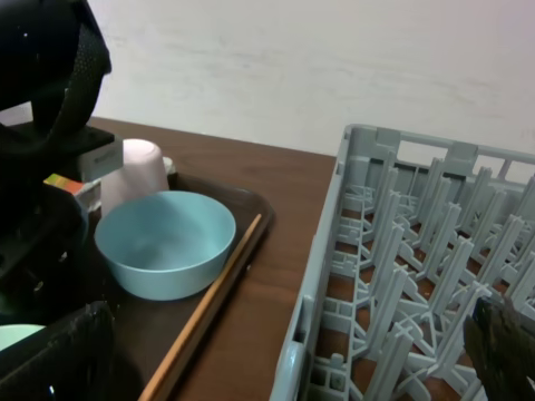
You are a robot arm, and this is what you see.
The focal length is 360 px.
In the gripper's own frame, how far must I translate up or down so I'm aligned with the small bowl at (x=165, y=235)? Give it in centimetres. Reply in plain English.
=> Move the gripper 11.7 centimeters down.
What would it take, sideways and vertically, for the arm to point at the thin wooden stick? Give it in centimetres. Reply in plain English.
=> 7.9 centimeters left and 13.5 centimeters down, roughly.
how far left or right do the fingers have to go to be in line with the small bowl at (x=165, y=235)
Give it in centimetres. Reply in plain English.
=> About 12.4 centimeters left, I think.
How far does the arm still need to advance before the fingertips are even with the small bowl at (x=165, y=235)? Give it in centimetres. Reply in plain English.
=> Around 24.9 centimeters forward.
